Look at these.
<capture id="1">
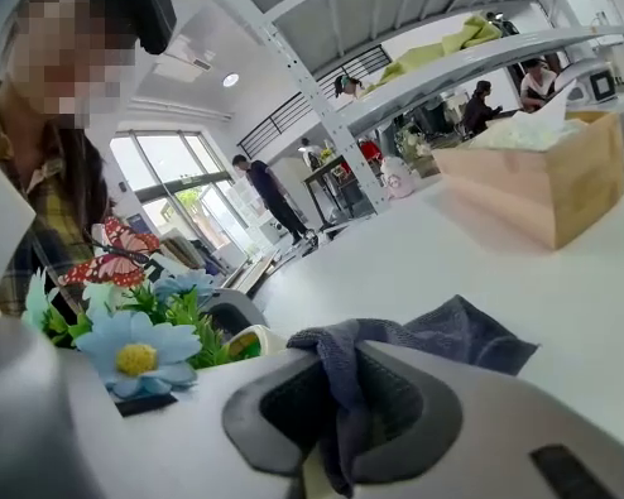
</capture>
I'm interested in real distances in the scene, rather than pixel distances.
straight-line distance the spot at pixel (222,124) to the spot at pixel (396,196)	7.938 metres
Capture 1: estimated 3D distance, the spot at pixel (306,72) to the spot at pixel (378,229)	0.490 metres
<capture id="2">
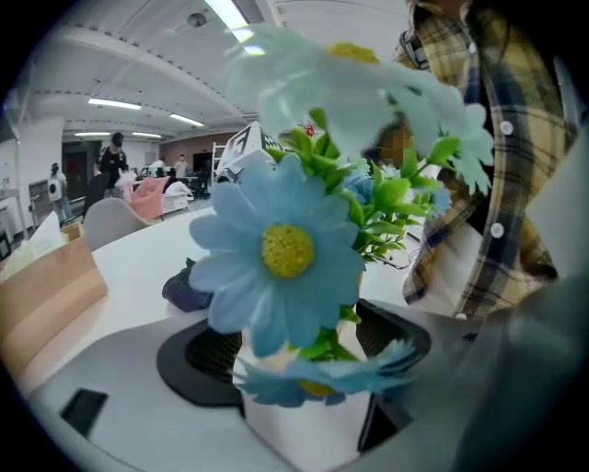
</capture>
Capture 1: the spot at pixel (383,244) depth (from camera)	0.295 metres
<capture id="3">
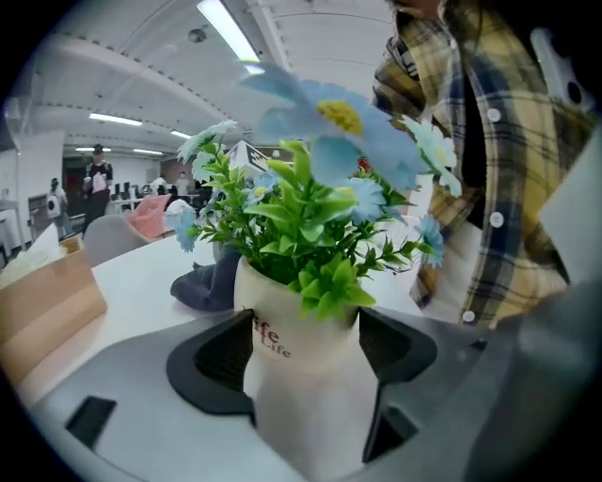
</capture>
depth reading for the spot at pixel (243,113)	2.633 metres
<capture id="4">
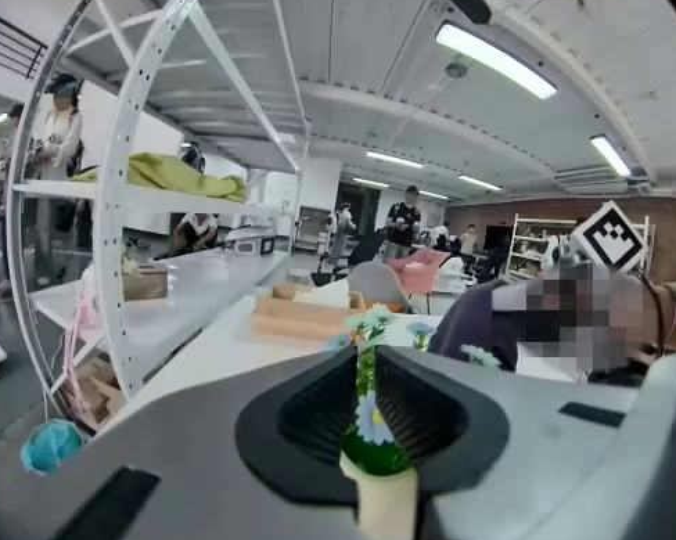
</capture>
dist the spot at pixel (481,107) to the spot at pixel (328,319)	3.282 metres
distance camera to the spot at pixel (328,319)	0.434 metres
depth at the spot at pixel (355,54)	1.615 metres
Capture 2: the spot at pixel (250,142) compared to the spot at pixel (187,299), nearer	The spot at pixel (187,299)
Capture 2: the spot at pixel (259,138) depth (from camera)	0.141 metres
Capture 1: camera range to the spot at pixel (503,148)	0.095 metres
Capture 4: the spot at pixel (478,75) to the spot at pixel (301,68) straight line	2.162 metres
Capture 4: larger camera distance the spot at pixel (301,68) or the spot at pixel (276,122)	The spot at pixel (301,68)
